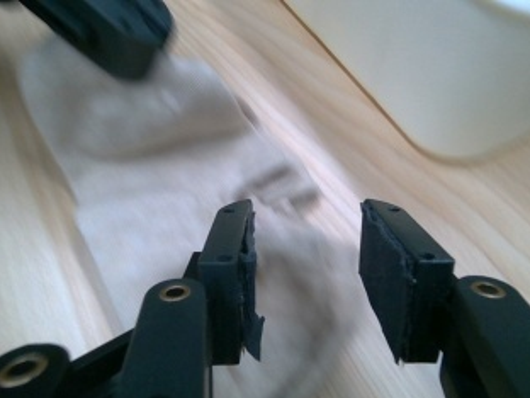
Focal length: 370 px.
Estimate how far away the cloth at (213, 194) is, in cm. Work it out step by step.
Real size: about 9.3 cm
Edges: (95, 271), (282, 151)
Apparent size = sqrt((282 - 95)^2 + (271 - 151)^2) = 222 px
Depth = focal length * real size / apparent size = 370 * 9.3 / 222 = 15.5 cm
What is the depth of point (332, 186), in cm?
16.5
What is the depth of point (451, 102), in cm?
14.4
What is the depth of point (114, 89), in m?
0.155
